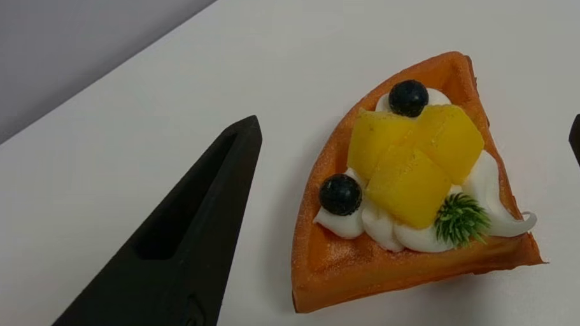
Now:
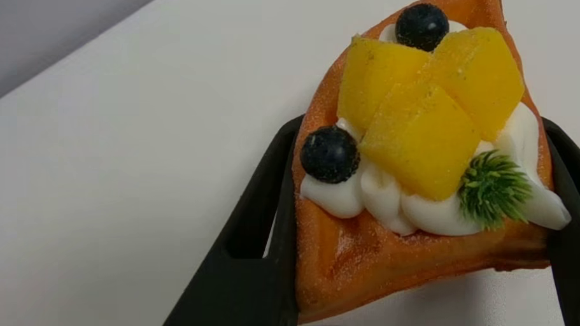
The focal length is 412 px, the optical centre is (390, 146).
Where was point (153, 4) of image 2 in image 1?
[172, 41]
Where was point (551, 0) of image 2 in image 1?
[527, 38]
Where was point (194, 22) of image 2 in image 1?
[209, 58]
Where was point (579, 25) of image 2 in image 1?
[552, 61]
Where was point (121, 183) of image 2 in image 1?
[147, 204]
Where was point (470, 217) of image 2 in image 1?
[443, 240]
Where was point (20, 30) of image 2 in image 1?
[58, 68]
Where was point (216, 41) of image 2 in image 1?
[228, 75]
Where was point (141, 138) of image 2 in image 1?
[163, 163]
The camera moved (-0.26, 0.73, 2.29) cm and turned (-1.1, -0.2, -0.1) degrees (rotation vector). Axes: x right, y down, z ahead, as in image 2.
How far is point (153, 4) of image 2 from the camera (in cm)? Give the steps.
In image 1: (172, 41)
Lens distortion: small
Without the rotation = (172, 41) rotated by (1.1, 0.2, 0.1) degrees = (173, 32)
Parallax in y = 32 - 4 = 28 px
Pixels from centre = 32 - 146 = -114 px
Depth = (focal length · move down - pixels from centre · move ahead) / parallax = (412 · 0.73 - (-114) · 2.29) / 28 = (300.76 - (-261.06)) / 28 = 561.82 / 28 = 20.1 cm
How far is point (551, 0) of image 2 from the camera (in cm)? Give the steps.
In image 1: (527, 38)
Lens distortion: small
Without the rotation = (527, 38) rotated by (1.1, 0.2, 0.1) degrees = (530, 30)
Parallax in y = 30 - 0 = 30 px
Pixels from centre = 30 - 146 = -116 px
Depth = (focal length · move down - pixels from centre · move ahead) / parallax = (412 · 0.73 - (-116) · 2.29) / 30 = (300.76 - (-265.64)) / 30 = 566.4 / 30 = 18.9 cm
